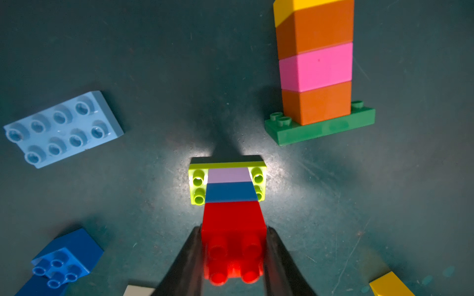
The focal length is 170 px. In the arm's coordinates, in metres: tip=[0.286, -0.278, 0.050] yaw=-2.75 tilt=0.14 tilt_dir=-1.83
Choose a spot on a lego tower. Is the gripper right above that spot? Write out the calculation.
Lego tower: at (230, 191)
Spot straight below the gripper: (230, 194)
Gap right in the image ≈ -0.001 m
Gap up in the image ≈ 0.024 m
Image right, in the arm's axes = (cos(yaw), sin(yaw)) = (cos(-2.75), sin(-2.75)) = (-0.924, -0.382)
Image up, in the arm's axes = (-sin(yaw), cos(yaw)) = (0.382, -0.924)
Move = gap right × image right + gap up × image up = -0.001 × (-0.924, -0.382) + 0.024 × (0.382, -0.924) = (0.010, -0.022) m
New position = tip + move = (0.286, -0.278) + (0.010, -0.022) = (0.296, -0.300) m
Distance to move = √(0.010² + (-0.022)²) = 0.024 m
Lined up (within 0.02 m)? 0.024 ≥ 0.02, so no
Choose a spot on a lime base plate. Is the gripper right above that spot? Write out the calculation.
Lime base plate: at (197, 179)
Spot straight below the gripper: (230, 194)
Gap right in the image ≈ -0.024 m
Gap up in the image ≈ 0.016 m
Image right, in the arm's axes = (cos(yaw), sin(yaw)) = (cos(-2.75), sin(-2.75)) = (-0.924, -0.382)
Image up, in the arm's axes = (-sin(yaw), cos(yaw)) = (0.382, -0.924)
Move = gap right × image right + gap up × image up = -0.024 × (-0.924, -0.382) + 0.016 × (0.382, -0.924) = (0.028, -0.006) m
New position = tip + move = (0.286, -0.278) + (0.028, -0.006) = (0.314, -0.284) m
Distance to move = √(0.028² + (-0.006)²) = 0.029 m
Lined up (within 0.02 m)? 0.029 ≥ 0.02, so no
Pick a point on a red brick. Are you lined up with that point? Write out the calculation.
Red brick: at (233, 225)
Spot straight below the gripper: (230, 194)
Gap right in the image ≈ -0.002 m
Gap up in the image ≈ 0.024 m (measured in the arm's xy plane; from this camera angle, the point appears below the landing spot)
Image right, in the arm's axes = (cos(yaw), sin(yaw)) = (cos(-2.75), sin(-2.75)) = (-0.924, -0.382)
Image up, in the arm's axes = (-sin(yaw), cos(yaw)) = (0.382, -0.924)
Move = gap right × image right + gap up × image up = -0.002 × (-0.924, -0.382) + 0.024 × (0.382, -0.924) = (0.011, -0.021) m
New position = tip + move = (0.286, -0.278) + (0.011, -0.021) = (0.297, -0.299) m
Distance to move = √(0.011² + (-0.021)²) = 0.024 m
Lined up (within 0.02 m)? 0.024 ≥ 0.02, so no
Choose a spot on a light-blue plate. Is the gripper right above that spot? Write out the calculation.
Light-blue plate: at (61, 128)
Spot straight below the gripper: (230, 194)
Gap right in the image ≈ -0.099 m
Gap up in the image ≈ 0.055 m
Image right, in the arm's axes = (cos(yaw), sin(yaw)) = (cos(-2.75), sin(-2.75)) = (-0.924, -0.382)
Image up, in the arm's axes = (-sin(yaw), cos(yaw)) = (0.382, -0.924)
Move = gap right × image right + gap up × image up = -0.099 × (-0.924, -0.382) + 0.055 × (0.382, -0.924) = (0.112, -0.013) m
New position = tip + move = (0.286, -0.278) + (0.112, -0.013) = (0.398, -0.291) m
Distance to move = √(0.112² + (-0.013)²) = 0.113 m
Lined up (within 0.02 m)? 0.113 ≥ 0.02, so no
